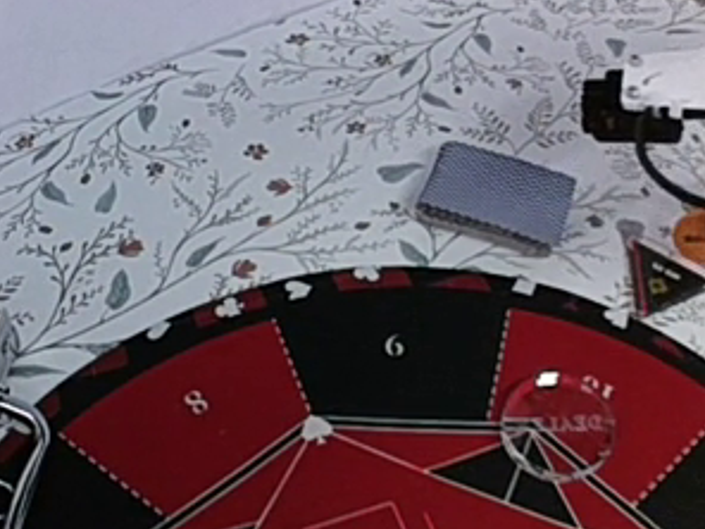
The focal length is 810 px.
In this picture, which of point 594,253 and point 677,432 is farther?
point 594,253

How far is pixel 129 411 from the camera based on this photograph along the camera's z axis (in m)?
0.409

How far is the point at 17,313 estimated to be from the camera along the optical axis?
0.451 metres

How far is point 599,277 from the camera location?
1.584ft

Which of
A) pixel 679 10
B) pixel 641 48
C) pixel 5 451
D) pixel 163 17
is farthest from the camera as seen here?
pixel 679 10

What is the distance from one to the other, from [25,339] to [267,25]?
0.353 meters

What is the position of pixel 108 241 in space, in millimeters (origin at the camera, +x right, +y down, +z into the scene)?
(-153, -13, 493)

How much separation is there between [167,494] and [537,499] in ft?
0.589

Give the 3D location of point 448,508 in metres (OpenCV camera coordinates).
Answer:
(0.048, 0.117, 0.380)

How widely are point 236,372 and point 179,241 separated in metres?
0.108

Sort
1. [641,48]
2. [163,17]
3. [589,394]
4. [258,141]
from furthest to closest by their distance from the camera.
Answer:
[641,48], [163,17], [258,141], [589,394]

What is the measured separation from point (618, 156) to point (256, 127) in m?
0.260

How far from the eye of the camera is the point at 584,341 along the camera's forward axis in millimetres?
448

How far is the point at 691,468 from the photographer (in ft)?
1.287

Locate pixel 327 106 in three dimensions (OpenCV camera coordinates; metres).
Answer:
(-0.018, -0.116, 0.587)

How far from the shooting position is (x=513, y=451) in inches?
15.69

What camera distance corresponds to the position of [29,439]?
0.390m

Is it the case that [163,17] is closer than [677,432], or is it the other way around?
[677,432]

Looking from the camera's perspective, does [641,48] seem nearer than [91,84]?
No

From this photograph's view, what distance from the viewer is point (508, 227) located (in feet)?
1.562

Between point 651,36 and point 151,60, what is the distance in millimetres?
430

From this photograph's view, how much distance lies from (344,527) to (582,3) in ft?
1.752

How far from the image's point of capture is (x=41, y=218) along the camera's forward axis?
0.506m
